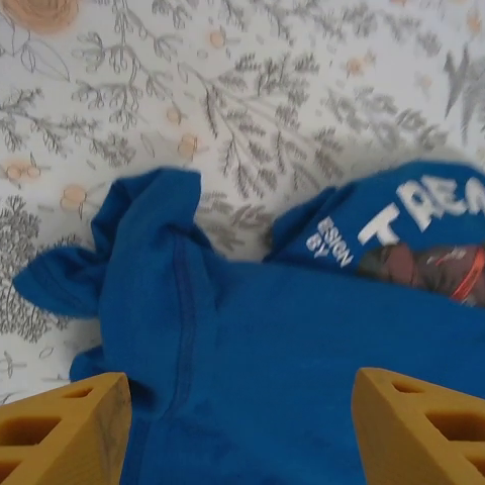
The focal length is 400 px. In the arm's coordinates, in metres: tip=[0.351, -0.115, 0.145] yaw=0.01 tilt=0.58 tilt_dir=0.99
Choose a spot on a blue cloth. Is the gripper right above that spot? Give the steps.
Blue cloth: at (298, 333)
Spot straight below the gripper: (174, 329)
Gap right in the image ~ 0.063 m
Gap up in the image ~ -0.008 m
Image right, in the arm's axes = (cos(yaw), sin(yaw)) = (cos(0.01), sin(0.01)) = (1.000, 0.010)
Image up, in the arm's axes = (-sin(yaw), cos(yaw)) = (-0.010, 1.000)
Move = gap right * image right + gap up * image up = 0.063 * (1.000, 0.010) + (-0.008) * (-0.010, 1.000) = (0.063, -0.007) m
Goal = tip + move = (0.351, -0.115) + (0.063, -0.007) = (0.414, -0.122) m
Length of the move = sqrt(0.063**2 + (-0.007)**2) = 0.063 m
Lined up (within 0.02 m)? 0.063 >= 0.02, so no
